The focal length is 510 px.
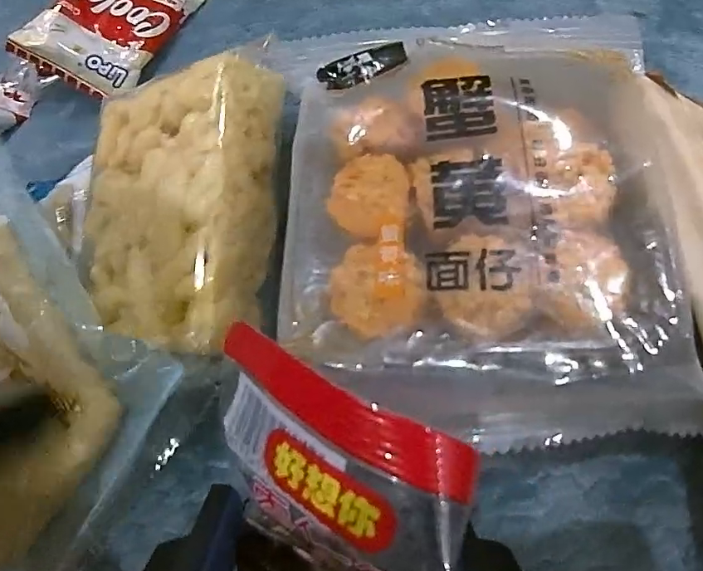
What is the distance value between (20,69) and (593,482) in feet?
1.11

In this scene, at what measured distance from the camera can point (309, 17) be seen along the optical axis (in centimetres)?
18.3

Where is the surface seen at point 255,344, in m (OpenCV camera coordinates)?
(-0.020, 0.012, 0.105)

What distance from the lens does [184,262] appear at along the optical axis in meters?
0.12

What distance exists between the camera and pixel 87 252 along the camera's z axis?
140 mm

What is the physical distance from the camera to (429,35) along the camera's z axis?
0.13 m

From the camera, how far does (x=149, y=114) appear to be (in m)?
0.14

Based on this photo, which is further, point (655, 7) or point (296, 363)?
point (655, 7)

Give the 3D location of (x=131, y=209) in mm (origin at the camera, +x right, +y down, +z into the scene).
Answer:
(-62, -23, 134)

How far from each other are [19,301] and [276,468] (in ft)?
0.32

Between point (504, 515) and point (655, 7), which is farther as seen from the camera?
point (655, 7)

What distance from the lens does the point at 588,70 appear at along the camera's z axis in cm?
10.9

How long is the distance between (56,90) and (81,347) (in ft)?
0.57

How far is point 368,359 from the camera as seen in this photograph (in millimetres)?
103

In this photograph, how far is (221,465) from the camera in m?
0.13

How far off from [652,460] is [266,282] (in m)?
0.11

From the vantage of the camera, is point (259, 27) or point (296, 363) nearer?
point (296, 363)

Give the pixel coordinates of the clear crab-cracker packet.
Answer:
[484, 210]
